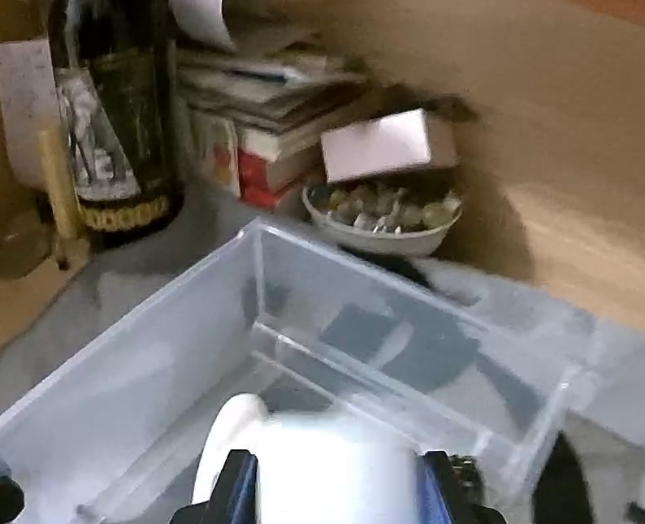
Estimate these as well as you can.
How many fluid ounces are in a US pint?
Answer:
There are 16 US fluid ounces in a US pint.
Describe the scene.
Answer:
A clear plastic bin sits on a covered table, with a bright, blurry white object at the gripper in front of it. Behind the bin are a dark bottle, a stack of books and papers, and a bowl of small items with a box resting on it.
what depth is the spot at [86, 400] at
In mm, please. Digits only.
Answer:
179
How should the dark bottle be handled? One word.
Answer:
Carefully
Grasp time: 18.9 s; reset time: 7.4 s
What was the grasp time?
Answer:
The grasp time was 18.9 s.
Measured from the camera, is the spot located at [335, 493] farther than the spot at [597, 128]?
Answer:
Nope
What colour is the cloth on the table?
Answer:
The cloth is grey.
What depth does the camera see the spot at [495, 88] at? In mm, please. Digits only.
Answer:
320
